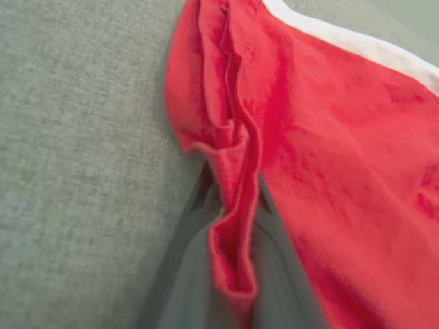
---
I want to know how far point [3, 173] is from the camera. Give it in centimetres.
8.0 centimetres, roughly.
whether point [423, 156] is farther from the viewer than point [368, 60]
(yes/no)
no
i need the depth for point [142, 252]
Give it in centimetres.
Its depth is about 8.8 centimetres.
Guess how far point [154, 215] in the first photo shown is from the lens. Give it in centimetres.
9.4 centimetres.
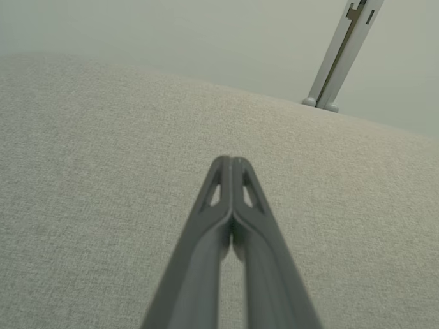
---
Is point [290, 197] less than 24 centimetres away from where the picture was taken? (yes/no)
no
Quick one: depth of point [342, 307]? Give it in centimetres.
Somewhere near 22.8 centimetres.
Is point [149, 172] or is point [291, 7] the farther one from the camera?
The more distant is point [291, 7].
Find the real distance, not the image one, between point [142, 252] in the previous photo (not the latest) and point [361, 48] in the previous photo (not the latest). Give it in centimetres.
Looks like 15.5 centimetres.
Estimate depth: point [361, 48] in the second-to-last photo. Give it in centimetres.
The depth is 16.8 centimetres.
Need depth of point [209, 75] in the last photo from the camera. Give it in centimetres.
Approximately 84.7 centimetres.
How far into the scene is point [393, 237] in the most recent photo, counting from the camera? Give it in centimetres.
29.0 centimetres or so.
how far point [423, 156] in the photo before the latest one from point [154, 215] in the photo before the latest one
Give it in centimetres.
Looks like 12.2 centimetres.
